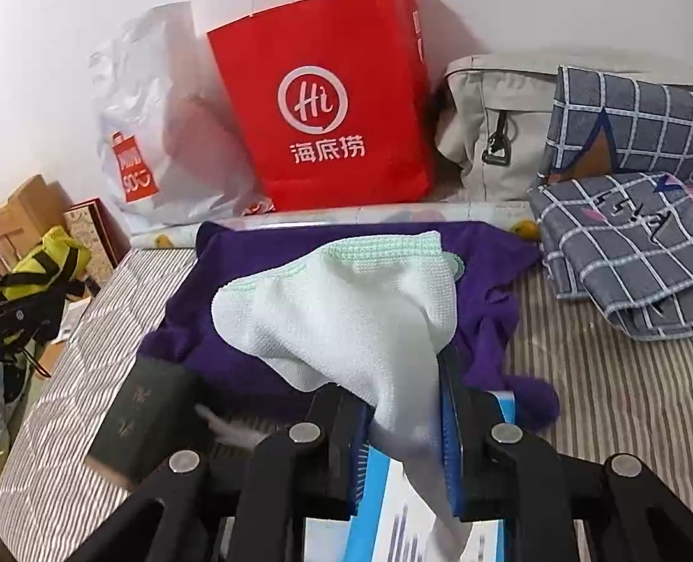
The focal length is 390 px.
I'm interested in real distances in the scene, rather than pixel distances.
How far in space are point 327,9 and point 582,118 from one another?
28.3cm

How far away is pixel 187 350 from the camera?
0.394 meters

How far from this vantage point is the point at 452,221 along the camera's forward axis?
39.2cm

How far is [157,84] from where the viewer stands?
0.417 metres

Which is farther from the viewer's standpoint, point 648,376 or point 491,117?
point 491,117

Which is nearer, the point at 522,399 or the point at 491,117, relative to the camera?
the point at 522,399

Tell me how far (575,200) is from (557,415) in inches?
8.26

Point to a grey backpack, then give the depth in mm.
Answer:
[494,125], 391 mm

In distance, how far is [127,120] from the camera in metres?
0.442

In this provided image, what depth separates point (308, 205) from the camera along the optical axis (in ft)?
1.739

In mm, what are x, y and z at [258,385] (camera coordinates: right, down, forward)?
(-72, 84, 307)

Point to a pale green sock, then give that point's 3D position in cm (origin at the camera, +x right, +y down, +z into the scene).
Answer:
(347, 309), at (0.0, 0.7, 10.2)

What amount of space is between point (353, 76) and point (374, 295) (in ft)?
1.173

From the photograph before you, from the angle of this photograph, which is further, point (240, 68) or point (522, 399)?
point (240, 68)

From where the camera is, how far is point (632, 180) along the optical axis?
315mm

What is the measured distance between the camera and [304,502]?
0.229 ft

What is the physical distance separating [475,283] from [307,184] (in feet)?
0.902

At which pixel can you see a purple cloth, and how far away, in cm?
(196, 318), 42.5 cm

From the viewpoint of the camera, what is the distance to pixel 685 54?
31.8 cm

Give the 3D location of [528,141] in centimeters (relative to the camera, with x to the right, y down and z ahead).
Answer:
(19.3, -15.0, 37.0)
